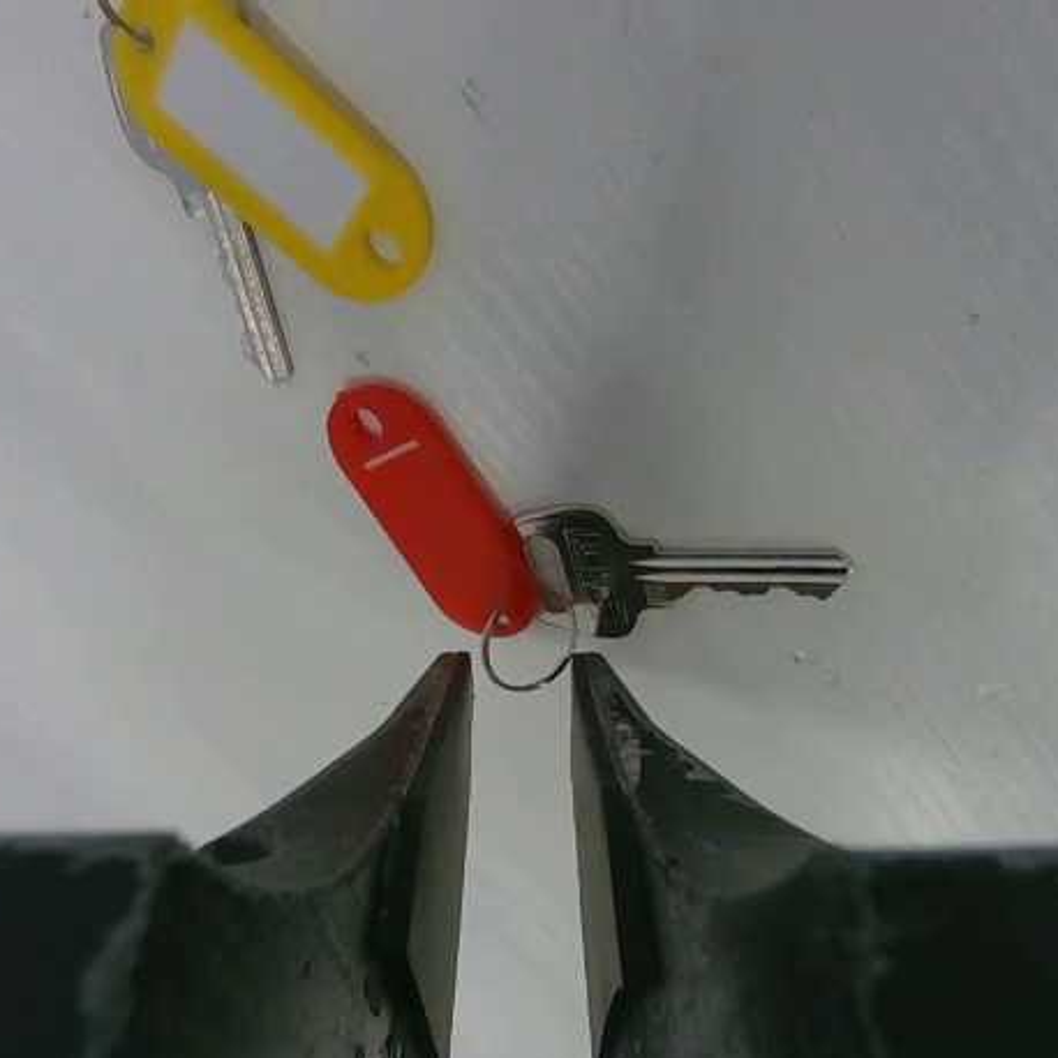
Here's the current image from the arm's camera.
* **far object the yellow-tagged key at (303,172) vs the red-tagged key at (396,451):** The red-tagged key
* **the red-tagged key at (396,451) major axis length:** 48 mm
